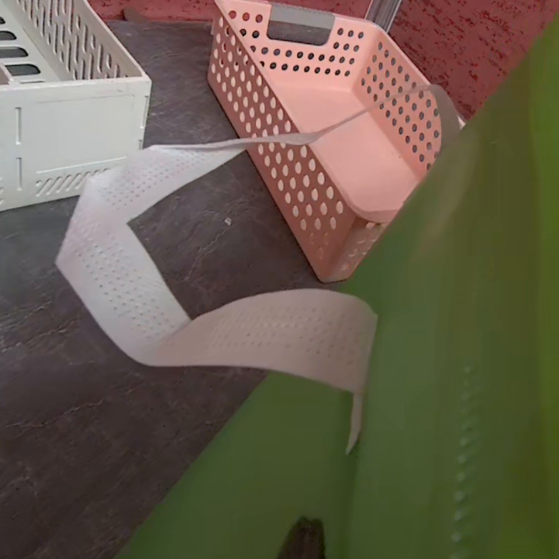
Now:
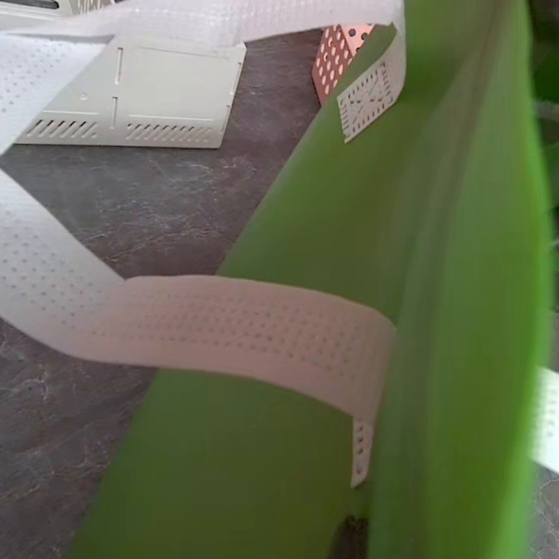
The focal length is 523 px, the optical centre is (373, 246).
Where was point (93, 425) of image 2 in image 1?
[93, 505]
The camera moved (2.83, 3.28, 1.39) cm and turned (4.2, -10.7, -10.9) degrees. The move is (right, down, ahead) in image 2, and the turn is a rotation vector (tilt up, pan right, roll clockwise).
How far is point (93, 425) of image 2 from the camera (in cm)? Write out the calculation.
In image 1: (93, 505)
Lens distortion: small, but non-square pixels can throw off triangulation
Depth by eye ~ 26.2 cm
